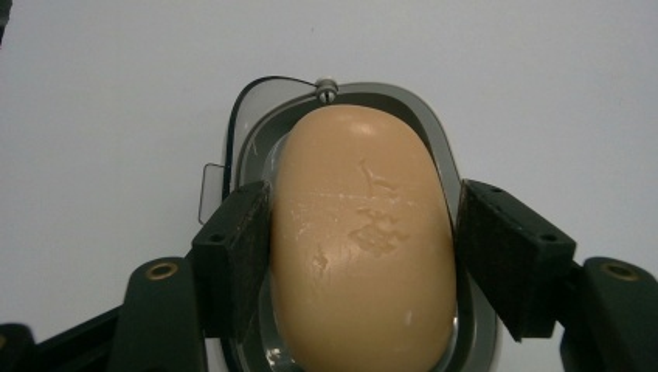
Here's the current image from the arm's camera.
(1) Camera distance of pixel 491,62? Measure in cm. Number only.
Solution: 23.3
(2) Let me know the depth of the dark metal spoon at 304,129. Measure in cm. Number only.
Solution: Not in the image.
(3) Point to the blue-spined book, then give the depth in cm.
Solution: Not in view.
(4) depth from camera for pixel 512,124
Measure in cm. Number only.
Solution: 20.6
